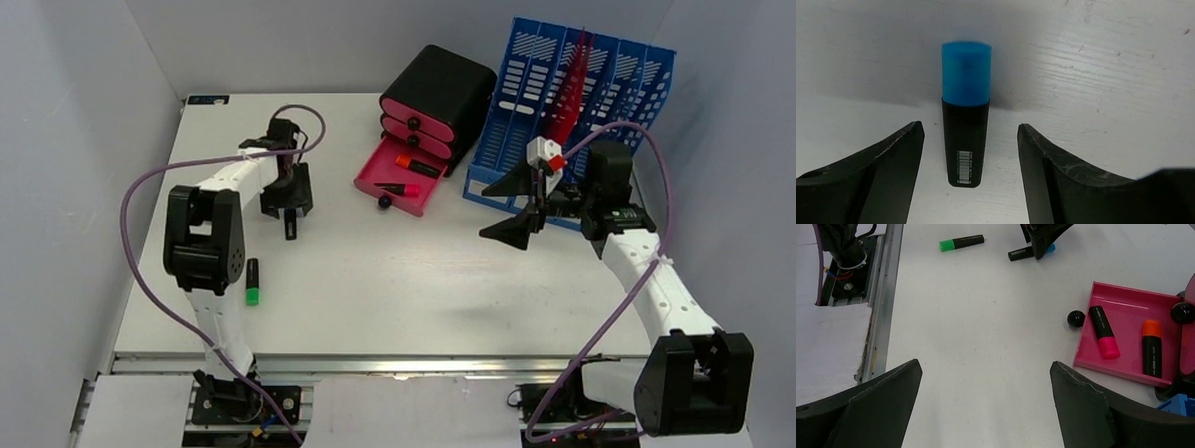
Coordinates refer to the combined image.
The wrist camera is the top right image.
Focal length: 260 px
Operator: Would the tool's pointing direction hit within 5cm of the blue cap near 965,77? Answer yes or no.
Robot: Yes
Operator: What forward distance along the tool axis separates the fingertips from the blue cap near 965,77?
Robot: 0.014m
